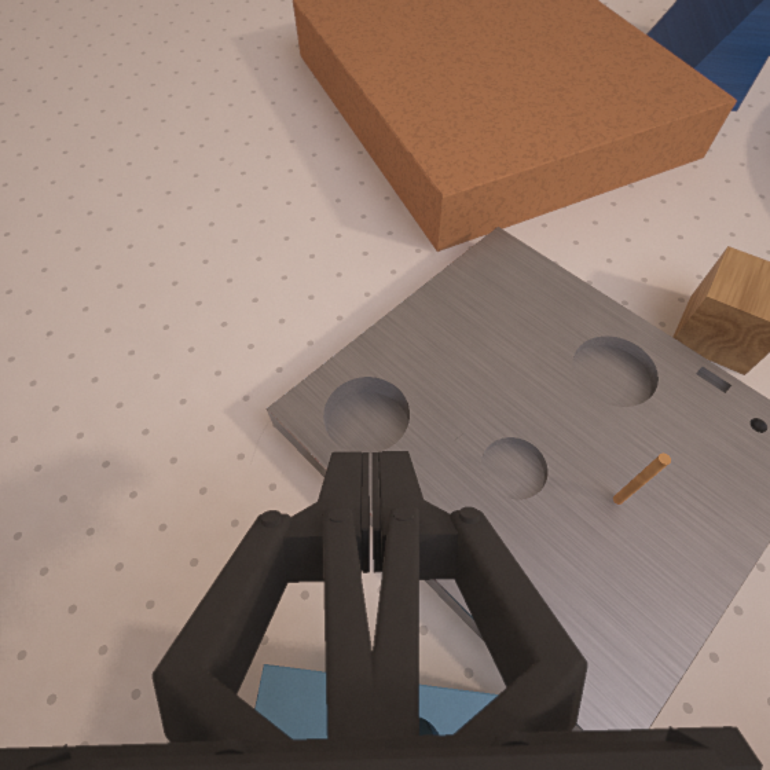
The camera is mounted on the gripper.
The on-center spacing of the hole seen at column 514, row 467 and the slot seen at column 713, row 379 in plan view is 10.6 cm.
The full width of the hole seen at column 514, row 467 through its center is 2.8 cm.
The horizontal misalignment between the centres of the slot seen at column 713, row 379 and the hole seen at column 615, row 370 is 4.5 cm.
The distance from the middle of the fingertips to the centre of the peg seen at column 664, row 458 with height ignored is 9.9 cm.
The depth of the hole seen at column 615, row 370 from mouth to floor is 0.8 cm.
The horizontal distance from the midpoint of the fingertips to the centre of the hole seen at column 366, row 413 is 5.3 cm.
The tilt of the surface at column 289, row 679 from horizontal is 0 degrees.
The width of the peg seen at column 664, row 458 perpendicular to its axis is 0.4 cm.
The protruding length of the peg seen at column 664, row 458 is 4.3 cm.
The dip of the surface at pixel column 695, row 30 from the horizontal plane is 63 degrees.
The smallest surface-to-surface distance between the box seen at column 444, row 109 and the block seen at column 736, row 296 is 8.9 cm.
